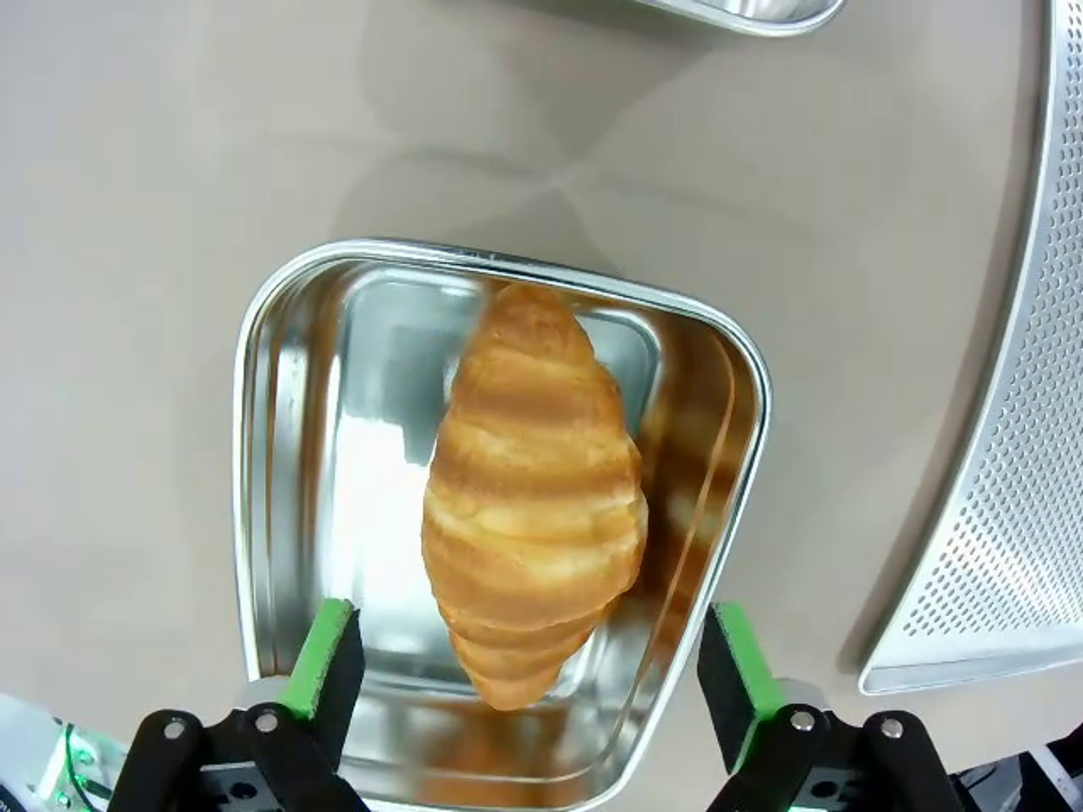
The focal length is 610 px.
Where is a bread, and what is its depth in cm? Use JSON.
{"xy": [535, 506], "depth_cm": 15.9}
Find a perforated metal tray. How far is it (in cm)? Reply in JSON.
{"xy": [990, 608], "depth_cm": 25.6}
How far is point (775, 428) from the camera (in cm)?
20.4
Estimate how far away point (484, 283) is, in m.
0.173
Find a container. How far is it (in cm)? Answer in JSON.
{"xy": [356, 334], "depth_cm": 17.7}
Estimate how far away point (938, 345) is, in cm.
19.8
